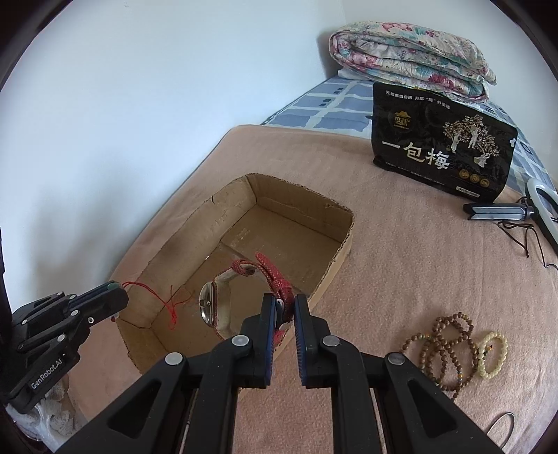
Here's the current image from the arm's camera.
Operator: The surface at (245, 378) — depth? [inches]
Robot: 2.5 in.
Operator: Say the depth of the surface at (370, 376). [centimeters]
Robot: Maybe 6.3 cm.
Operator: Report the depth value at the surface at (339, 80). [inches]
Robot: 28.5 in, roughly.
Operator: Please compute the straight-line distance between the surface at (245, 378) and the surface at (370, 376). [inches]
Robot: ~1.8 in
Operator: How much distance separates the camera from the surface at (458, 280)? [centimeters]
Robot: 19.4 cm.
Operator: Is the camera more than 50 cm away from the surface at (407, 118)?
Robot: nope
